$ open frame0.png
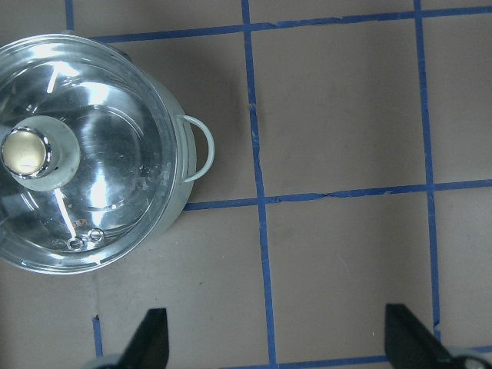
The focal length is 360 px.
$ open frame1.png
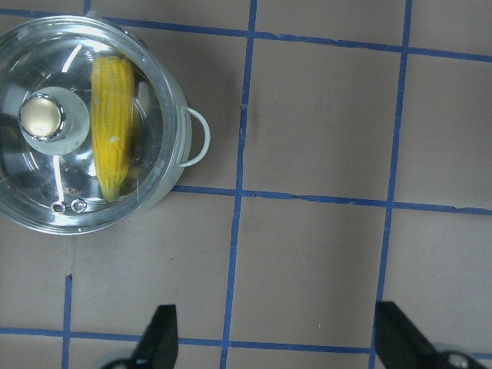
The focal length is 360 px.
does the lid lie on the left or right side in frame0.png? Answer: left
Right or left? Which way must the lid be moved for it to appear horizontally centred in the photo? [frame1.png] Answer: right
